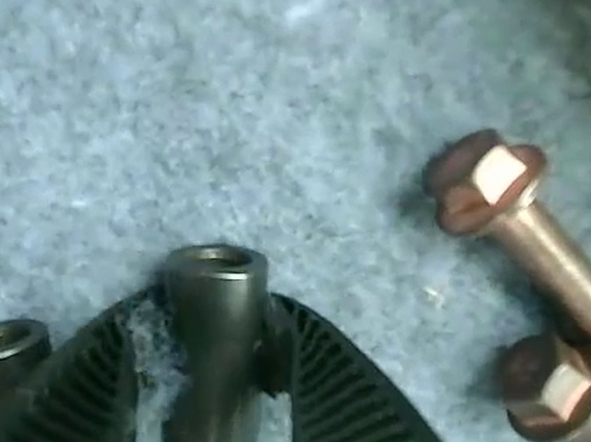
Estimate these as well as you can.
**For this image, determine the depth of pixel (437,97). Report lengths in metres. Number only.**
0.11

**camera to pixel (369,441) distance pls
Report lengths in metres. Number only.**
0.09

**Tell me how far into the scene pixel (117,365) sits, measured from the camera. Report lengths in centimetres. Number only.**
10

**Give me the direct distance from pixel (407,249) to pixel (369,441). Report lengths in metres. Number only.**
0.04

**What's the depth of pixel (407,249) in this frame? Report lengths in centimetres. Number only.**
12

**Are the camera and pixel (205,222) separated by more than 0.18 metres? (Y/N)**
N.

